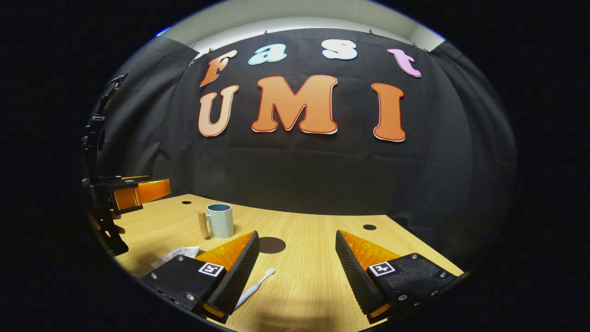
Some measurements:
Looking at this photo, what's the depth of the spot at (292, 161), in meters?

Close to 0.601 meters.

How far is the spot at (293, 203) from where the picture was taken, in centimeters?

About 63.8 centimeters.

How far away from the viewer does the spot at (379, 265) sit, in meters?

The camera is 0.064 meters from the spot at (379, 265).

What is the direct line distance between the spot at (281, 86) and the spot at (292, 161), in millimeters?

I'd say 376 millimeters.

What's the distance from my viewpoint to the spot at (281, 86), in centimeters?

About 54.2 centimeters.

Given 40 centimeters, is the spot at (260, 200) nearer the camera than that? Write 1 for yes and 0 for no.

0

